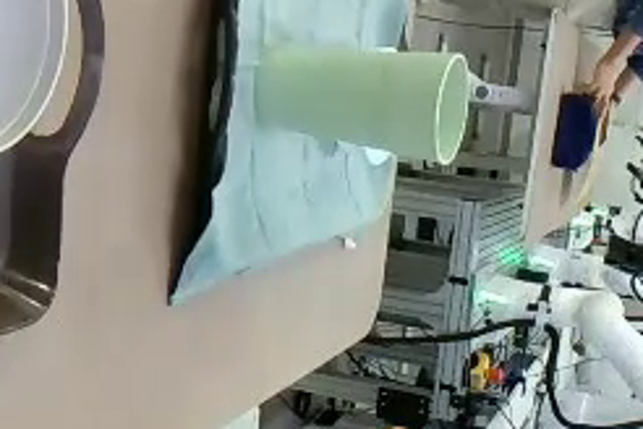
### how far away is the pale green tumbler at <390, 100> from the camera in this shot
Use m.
Its depth is about 0.695m.

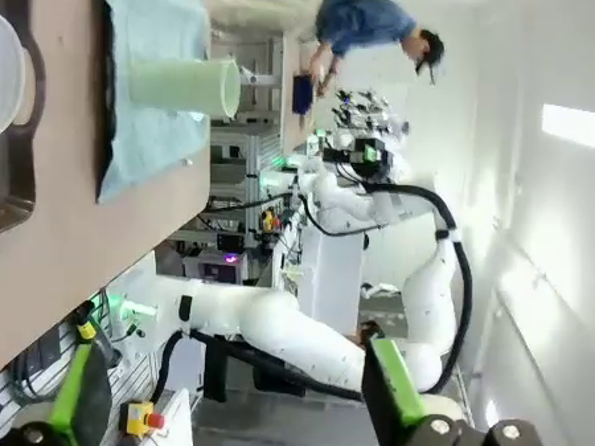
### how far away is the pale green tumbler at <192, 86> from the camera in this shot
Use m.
Its depth is about 0.677m.

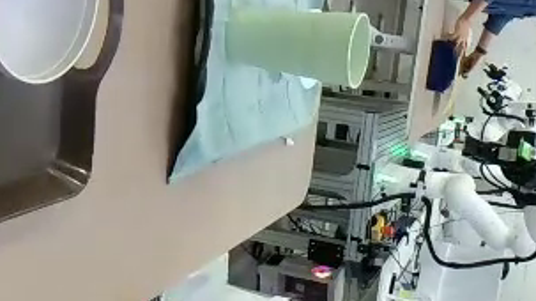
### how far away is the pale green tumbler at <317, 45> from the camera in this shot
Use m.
Its depth is about 0.694m.

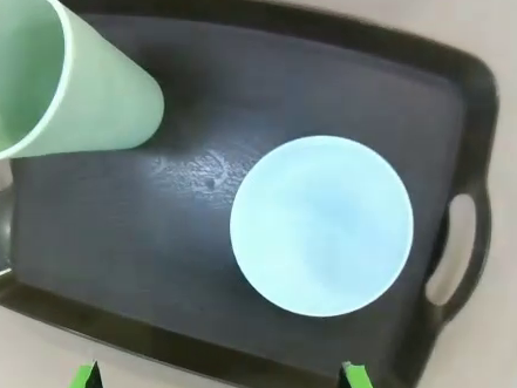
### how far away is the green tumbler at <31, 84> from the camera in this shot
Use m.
Its depth is about 0.241m.

